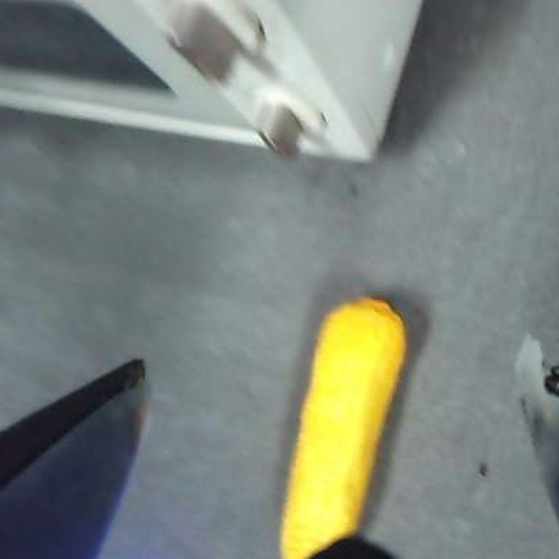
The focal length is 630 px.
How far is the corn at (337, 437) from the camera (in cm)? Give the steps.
True size ≈ 3.8 cm
Endpoints: (300, 427), (376, 448)
Size in pixels = √((376 − 300)² + (448 − 427)²) = 79 px
Distance = focal length × true size / size in pixels = 630 × 3.8 / 79 = 30.3 cm
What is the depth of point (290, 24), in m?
0.219
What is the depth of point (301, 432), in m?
0.308
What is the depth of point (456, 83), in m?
0.363
